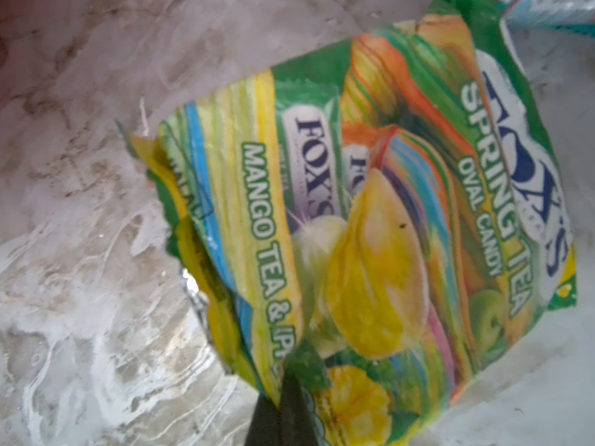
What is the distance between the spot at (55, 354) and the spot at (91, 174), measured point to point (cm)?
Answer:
About 10.3 centimetres apart.
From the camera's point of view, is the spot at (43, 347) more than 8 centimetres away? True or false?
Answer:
true
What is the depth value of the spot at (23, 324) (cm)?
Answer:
Maybe 18.4 centimetres.
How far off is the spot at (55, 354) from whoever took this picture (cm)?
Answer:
About 18.5 centimetres from the camera.
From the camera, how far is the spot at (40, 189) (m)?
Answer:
0.171 metres or so.
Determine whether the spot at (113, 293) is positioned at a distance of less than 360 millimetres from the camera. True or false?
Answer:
true
